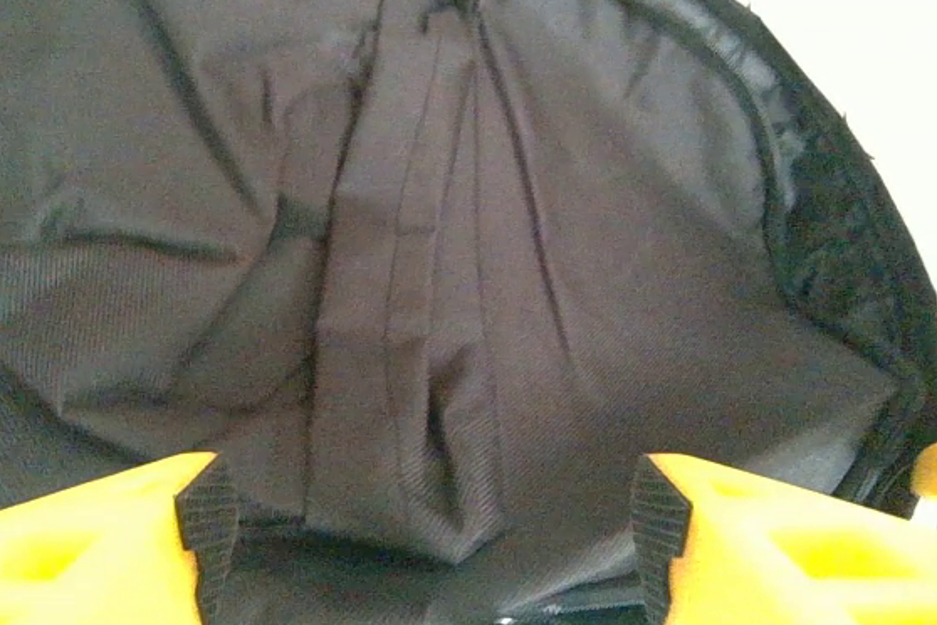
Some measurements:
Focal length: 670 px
How big is the gap between the gripper tips and the bag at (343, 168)? Approximately 0.149 m
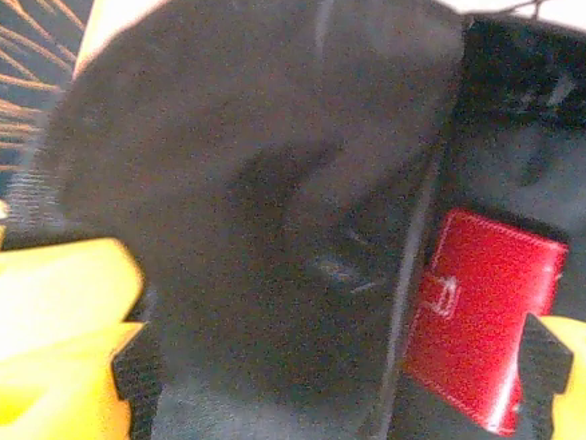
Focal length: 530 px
How big is the gap between the gripper tips and the red pouch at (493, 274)? Approximately 0.233 m
